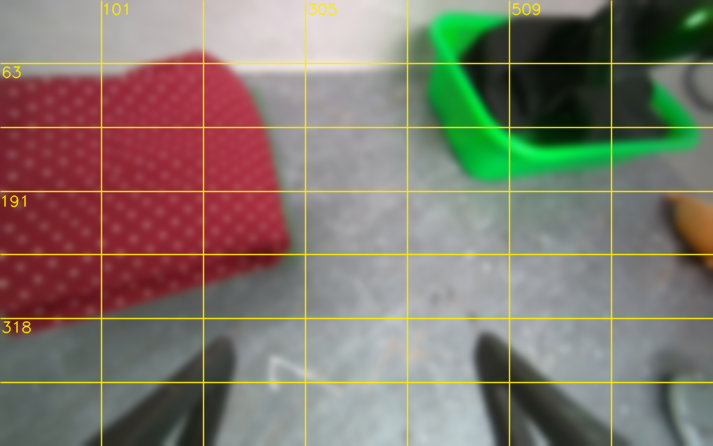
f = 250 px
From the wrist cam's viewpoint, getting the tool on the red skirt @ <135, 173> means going up.
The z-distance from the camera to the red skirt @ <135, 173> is 0.202 meters.
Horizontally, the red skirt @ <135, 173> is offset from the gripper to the left.
